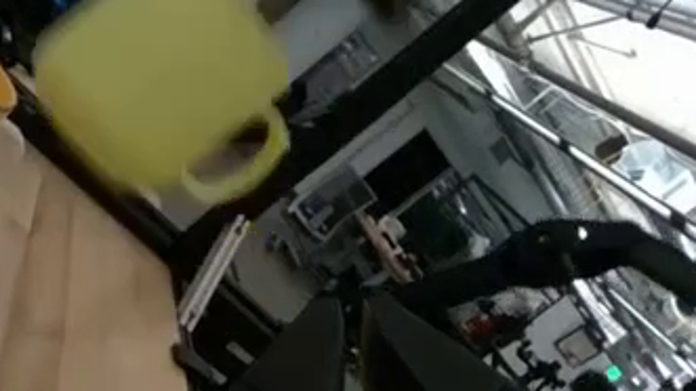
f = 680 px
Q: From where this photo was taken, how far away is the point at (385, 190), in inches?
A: roughly 184.9 inches
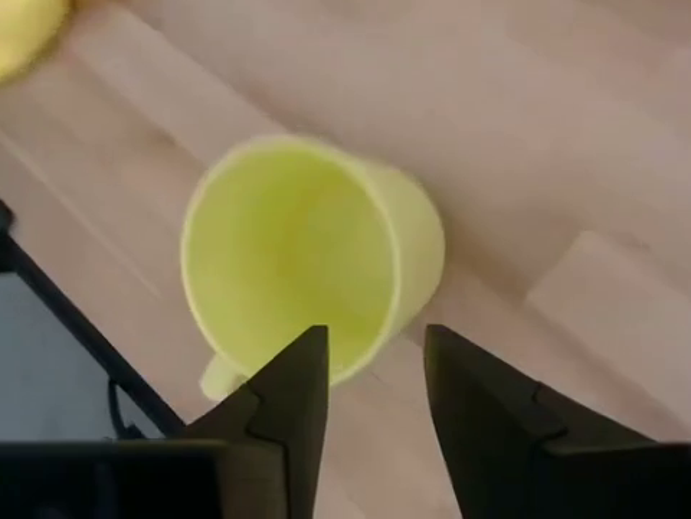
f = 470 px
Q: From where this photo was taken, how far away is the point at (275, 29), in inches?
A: roughly 9.7 inches
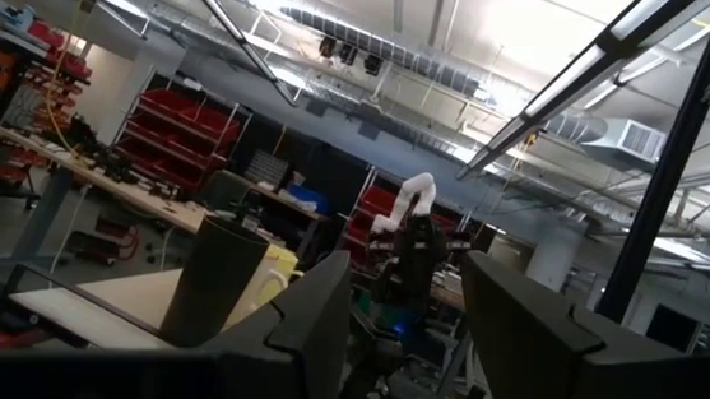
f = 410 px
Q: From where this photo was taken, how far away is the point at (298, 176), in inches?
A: roughly 184.3 inches
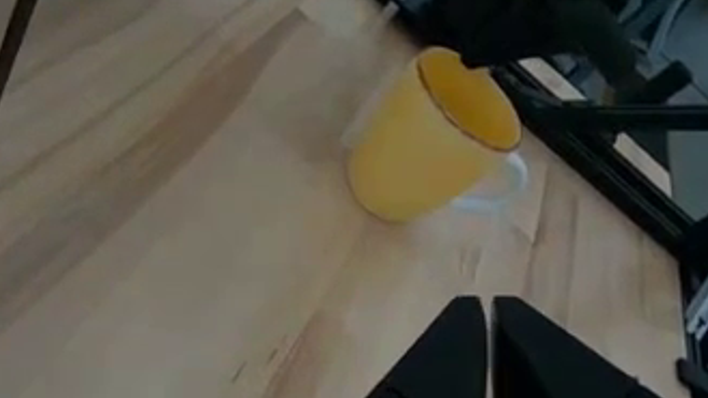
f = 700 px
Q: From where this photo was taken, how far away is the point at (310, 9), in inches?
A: roughly 23.9 inches
